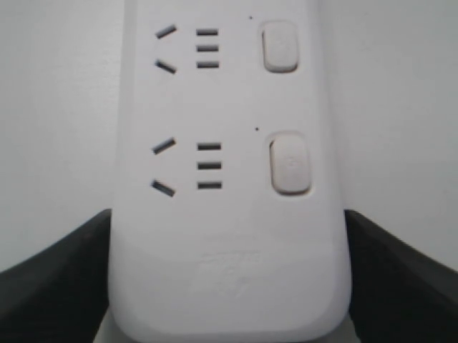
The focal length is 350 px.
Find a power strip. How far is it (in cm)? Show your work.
Position in the image: (230, 251)
Edges: (117, 171), (335, 171)
Size in pixels = 335 − 117 = 218 px
Physical size ≈ 6.5 cm
Distance = focal length × physical size / size in pixels = 350 × 6.5 / 218 = 10.4 cm
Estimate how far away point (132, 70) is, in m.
0.114
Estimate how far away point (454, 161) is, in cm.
14.7
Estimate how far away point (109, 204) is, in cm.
13.6
